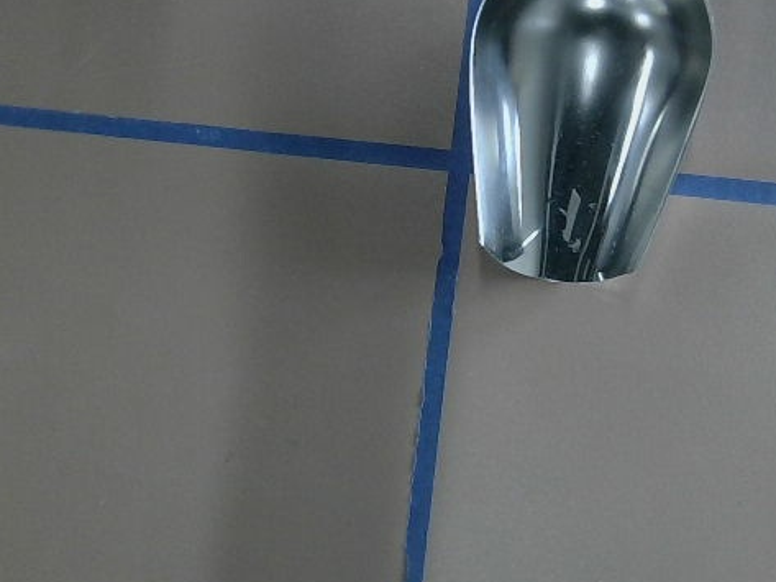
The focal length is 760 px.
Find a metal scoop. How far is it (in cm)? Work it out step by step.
Pixel: (586, 131)
Edges: (470, 50), (711, 50)
Apparent size = 711 - 470 = 241 px
Actual size: about 9.7 cm
Depth = focal length * actual size / apparent size = 760 * 9.7 / 241 = 30.6 cm
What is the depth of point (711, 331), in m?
0.339
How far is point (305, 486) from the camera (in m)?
0.353
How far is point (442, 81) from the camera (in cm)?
35.3
